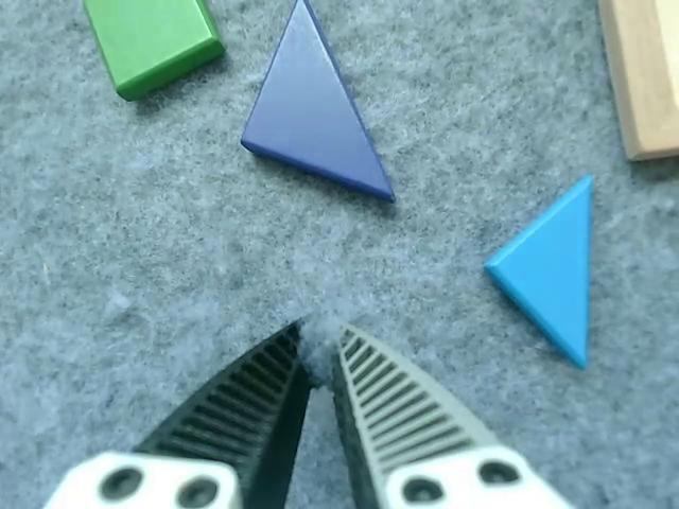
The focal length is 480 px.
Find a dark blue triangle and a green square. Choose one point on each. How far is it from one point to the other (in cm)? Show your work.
Dark blue triangle: pixel (313, 111), depth ≈ 13.1 cm
Green square: pixel (154, 41), depth ≈ 14.2 cm
Difference across the image ≈ 5.3 cm
Depth difference = 14.2 − 13.1 = 1.1 cm
Total distance = √(difference across the image² + depth difference²) = √(5.3² + 1.1²) = 5.4 cm
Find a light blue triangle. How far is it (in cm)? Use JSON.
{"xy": [552, 271], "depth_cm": 11.7}
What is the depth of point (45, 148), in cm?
15.5
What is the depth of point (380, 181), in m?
0.127
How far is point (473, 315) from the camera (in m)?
0.128
